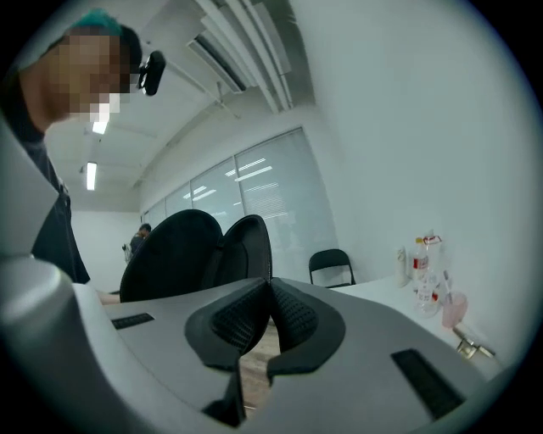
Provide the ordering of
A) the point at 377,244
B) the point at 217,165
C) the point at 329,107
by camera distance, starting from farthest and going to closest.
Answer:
the point at 217,165 > the point at 329,107 > the point at 377,244

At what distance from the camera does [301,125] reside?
4.923 feet

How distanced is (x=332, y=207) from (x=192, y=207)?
92.12 inches

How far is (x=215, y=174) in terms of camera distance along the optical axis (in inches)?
79.78

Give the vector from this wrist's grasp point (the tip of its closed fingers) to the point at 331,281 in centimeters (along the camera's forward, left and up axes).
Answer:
(126.2, -75.9, -75.3)

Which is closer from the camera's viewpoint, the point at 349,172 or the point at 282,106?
the point at 349,172

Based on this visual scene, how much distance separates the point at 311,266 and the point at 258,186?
1228 millimetres

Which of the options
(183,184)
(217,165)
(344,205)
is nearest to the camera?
(344,205)

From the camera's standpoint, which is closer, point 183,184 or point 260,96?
point 260,96

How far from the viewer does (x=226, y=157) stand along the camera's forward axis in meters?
1.93

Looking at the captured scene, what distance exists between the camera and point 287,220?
1596 millimetres

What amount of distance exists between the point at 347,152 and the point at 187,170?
2.73 metres

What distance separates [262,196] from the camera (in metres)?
1.72

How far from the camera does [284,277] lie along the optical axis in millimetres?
1595

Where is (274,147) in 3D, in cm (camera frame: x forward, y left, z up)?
(165.7, -7.4, 93.3)

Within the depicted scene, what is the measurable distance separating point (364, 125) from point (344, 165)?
0.71 meters

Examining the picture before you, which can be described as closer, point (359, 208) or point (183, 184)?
point (359, 208)

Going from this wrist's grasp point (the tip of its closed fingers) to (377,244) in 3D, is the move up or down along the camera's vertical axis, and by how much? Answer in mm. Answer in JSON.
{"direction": "down", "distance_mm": 178}

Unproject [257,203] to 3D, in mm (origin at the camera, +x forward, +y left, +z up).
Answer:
(1747, 159, 158)

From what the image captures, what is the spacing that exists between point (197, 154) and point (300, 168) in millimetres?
2004

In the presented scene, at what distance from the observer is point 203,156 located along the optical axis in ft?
6.97

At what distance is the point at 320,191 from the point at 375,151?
0.87 metres

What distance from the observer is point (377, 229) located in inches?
31.18

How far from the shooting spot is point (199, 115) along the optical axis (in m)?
2.03

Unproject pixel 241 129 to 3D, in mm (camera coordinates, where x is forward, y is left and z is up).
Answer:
(1834, 449, 1396)

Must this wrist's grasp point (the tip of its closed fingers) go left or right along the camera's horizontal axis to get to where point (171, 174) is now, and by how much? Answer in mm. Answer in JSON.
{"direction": "left", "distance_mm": 2248}

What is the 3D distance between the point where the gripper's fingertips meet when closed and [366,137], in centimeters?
95.5
